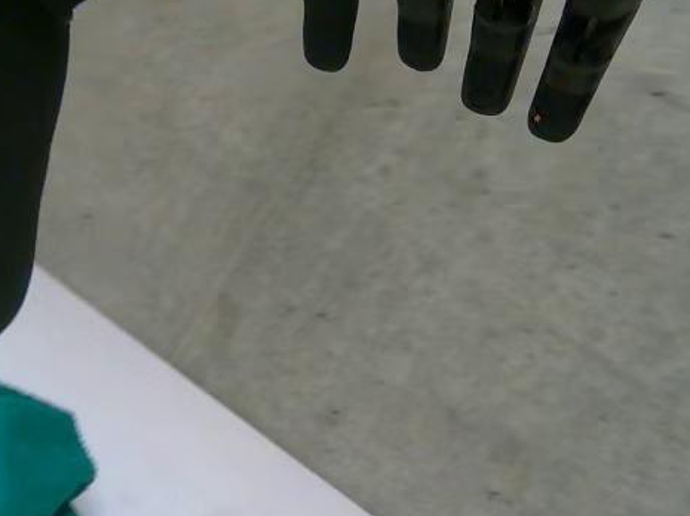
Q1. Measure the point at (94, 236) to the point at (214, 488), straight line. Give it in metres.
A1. It comes to 0.391 metres.

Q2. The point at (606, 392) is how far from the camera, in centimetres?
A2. Roughly 64.8 centimetres.

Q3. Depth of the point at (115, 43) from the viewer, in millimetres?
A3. 768 millimetres or so.

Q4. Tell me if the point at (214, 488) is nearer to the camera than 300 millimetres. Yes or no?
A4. No.

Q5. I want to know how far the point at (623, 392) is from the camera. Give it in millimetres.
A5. Roughly 644 millimetres from the viewpoint.

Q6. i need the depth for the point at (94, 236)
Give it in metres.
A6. It's 0.781 metres away.

